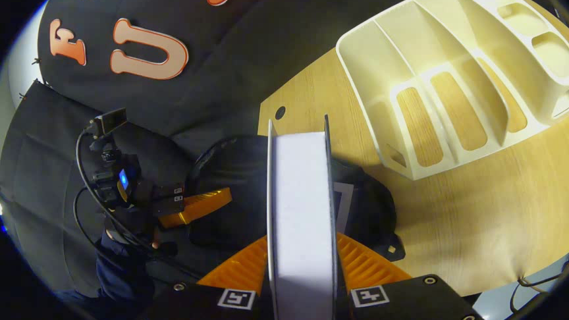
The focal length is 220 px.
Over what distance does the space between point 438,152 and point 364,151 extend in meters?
0.167

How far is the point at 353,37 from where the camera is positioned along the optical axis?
0.912ft

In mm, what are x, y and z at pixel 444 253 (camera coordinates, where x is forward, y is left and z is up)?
(235, -252, -177)

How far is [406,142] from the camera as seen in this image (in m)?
0.351

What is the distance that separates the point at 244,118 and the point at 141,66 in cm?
57.3

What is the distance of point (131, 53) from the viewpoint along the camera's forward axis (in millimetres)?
475

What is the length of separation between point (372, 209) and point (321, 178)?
283 mm

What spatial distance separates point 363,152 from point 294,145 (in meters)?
0.349

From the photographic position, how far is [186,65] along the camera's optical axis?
59.8 centimetres

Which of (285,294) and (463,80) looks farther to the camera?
(463,80)

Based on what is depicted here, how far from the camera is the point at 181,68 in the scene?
23.84 inches

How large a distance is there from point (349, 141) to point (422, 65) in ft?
0.850

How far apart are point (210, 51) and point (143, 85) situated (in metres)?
0.342

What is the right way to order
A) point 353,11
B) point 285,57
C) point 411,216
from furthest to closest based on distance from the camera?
1. point 285,57
2. point 353,11
3. point 411,216

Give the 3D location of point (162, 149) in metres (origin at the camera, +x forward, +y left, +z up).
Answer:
(0.902, 0.586, 0.049)

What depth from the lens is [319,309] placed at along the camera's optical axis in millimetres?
87

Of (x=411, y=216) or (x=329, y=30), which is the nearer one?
(x=411, y=216)

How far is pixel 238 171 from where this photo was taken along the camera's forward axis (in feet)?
1.095

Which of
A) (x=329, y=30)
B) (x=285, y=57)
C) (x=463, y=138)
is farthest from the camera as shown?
(x=285, y=57)

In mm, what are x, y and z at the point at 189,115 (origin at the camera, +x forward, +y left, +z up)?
(914, 454, 232)

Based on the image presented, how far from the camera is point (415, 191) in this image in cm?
31.7

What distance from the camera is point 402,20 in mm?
224

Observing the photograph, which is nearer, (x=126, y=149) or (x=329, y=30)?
(x=329, y=30)
